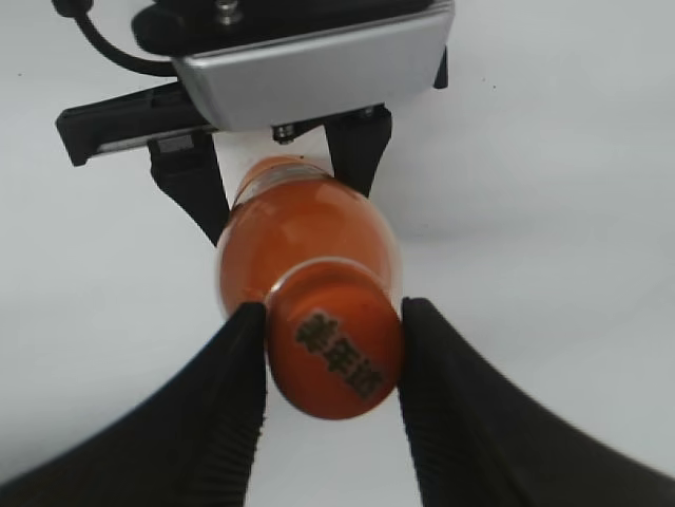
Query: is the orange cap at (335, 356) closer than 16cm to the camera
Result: Yes.
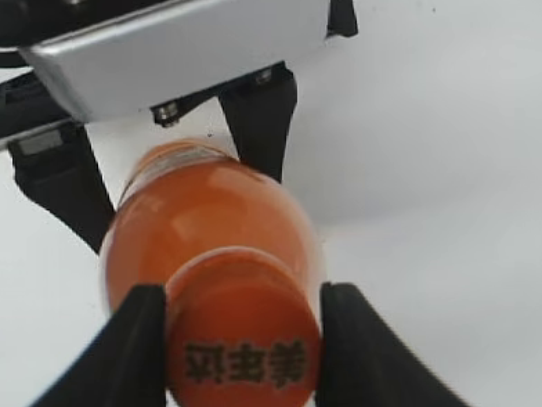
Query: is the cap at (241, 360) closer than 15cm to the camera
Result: Yes.
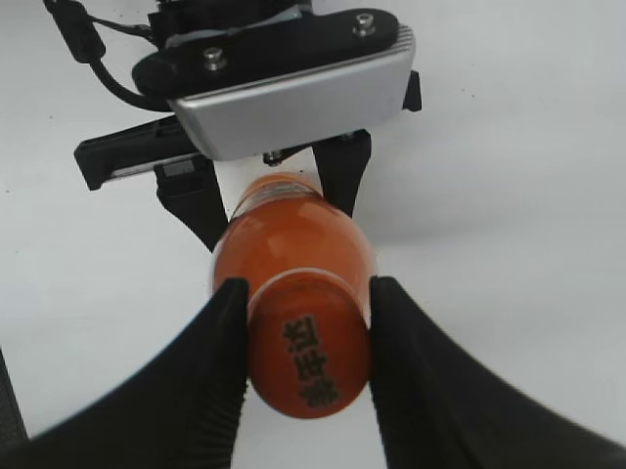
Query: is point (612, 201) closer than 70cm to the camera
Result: Yes.
